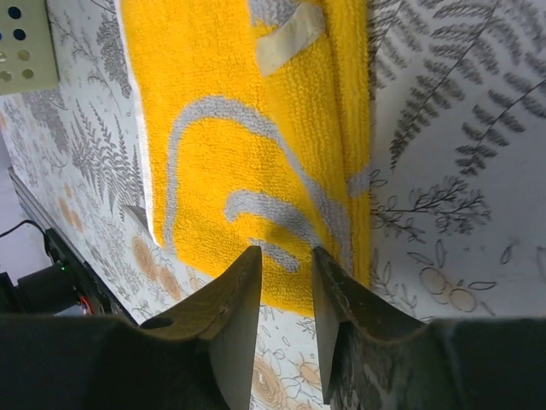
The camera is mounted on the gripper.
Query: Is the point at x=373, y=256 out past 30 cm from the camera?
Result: No.
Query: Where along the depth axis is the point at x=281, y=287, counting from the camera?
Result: 15.8 cm.
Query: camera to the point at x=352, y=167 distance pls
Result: 12.0 cm.
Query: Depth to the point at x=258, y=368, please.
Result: 23.1 cm.
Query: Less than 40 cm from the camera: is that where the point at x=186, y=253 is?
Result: Yes.
